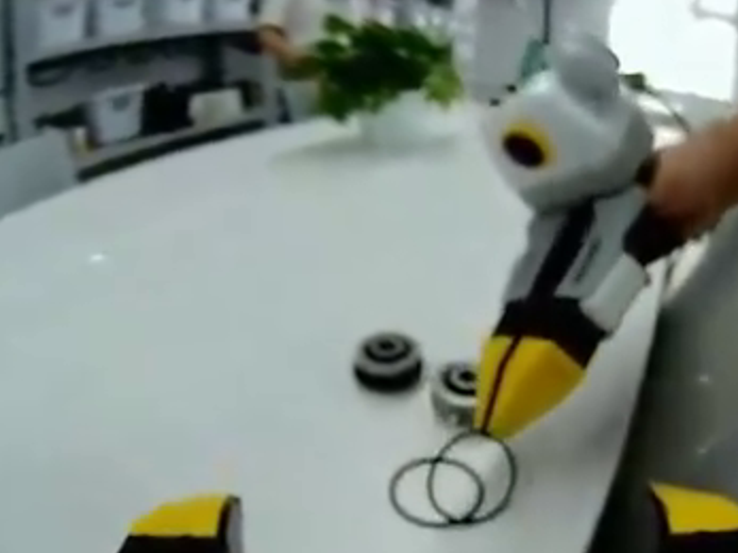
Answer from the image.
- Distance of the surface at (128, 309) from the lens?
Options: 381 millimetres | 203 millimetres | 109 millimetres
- 381 millimetres
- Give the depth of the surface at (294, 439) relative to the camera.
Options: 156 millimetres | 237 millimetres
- 237 millimetres
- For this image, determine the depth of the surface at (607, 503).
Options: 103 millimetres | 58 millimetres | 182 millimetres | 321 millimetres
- 182 millimetres
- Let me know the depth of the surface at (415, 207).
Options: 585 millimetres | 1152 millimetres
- 585 millimetres
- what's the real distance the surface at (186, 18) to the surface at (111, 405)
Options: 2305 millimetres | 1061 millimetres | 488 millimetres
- 2305 millimetres
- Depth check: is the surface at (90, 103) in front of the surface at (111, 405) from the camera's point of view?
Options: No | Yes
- No
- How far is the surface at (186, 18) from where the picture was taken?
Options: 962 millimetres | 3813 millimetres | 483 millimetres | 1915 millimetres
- 1915 millimetres
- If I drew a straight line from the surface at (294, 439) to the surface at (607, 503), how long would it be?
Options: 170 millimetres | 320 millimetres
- 170 millimetres
